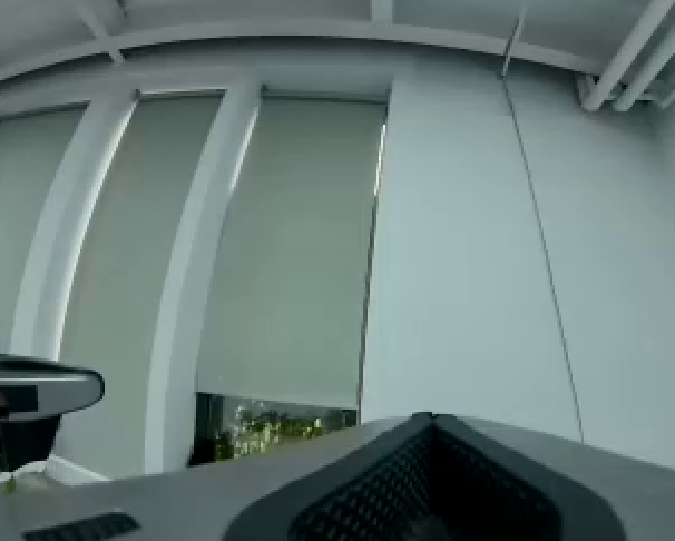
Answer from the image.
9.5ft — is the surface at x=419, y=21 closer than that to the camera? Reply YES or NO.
YES
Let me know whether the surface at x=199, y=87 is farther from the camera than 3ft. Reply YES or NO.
YES
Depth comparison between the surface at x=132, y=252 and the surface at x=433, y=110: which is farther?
The surface at x=132, y=252, it's more distant.
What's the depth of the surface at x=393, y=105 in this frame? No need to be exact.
The depth is 5ft.
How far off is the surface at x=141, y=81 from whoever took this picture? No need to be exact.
6ft, roughly.
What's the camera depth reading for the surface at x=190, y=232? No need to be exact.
It's 5ft away.
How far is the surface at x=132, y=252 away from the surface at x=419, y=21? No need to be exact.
Best guess: 6ft.
